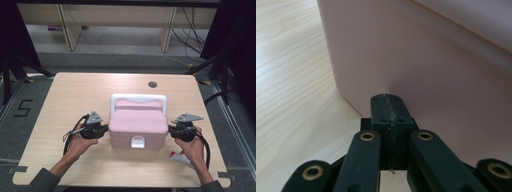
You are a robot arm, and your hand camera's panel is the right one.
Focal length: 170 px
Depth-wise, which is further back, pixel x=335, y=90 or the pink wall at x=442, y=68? pixel x=335, y=90
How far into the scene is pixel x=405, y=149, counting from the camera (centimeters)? 8.0
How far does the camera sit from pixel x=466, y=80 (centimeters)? 6.7
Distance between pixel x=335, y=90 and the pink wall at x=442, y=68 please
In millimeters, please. 141
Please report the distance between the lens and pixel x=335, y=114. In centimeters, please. 17.3
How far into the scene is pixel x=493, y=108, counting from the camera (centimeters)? 6.6
